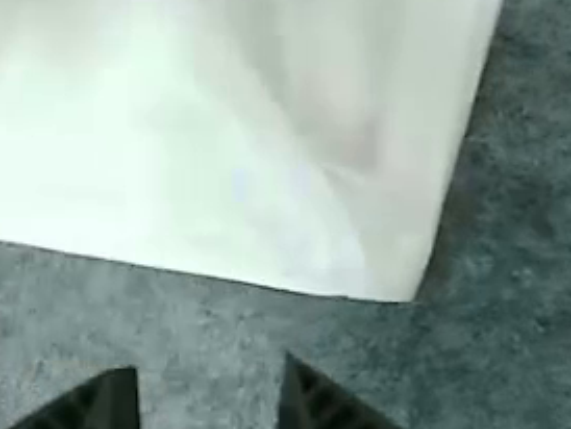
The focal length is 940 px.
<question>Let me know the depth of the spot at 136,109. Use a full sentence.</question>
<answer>Seen from the camera, the spot at 136,109 lies at a depth of 18.7 cm.</answer>
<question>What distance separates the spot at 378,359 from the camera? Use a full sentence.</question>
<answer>The z-distance from the camera to the spot at 378,359 is 20.7 cm.</answer>
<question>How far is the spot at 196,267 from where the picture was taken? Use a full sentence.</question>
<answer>Measured from the camera, the spot at 196,267 is 20.0 cm away.</answer>
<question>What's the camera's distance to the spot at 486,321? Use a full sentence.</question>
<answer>The spot at 486,321 is at a depth of 20.4 cm.</answer>
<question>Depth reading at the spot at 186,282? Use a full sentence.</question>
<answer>Looking through the camera, the spot at 186,282 is about 20.1 cm away.</answer>
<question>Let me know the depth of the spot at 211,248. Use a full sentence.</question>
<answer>Relative to the camera, the spot at 211,248 sits at a depth of 19.8 cm.</answer>
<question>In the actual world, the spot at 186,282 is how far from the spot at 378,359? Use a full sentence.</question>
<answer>The Euclidean distance from the spot at 186,282 to the spot at 378,359 measures 4.5 cm.</answer>
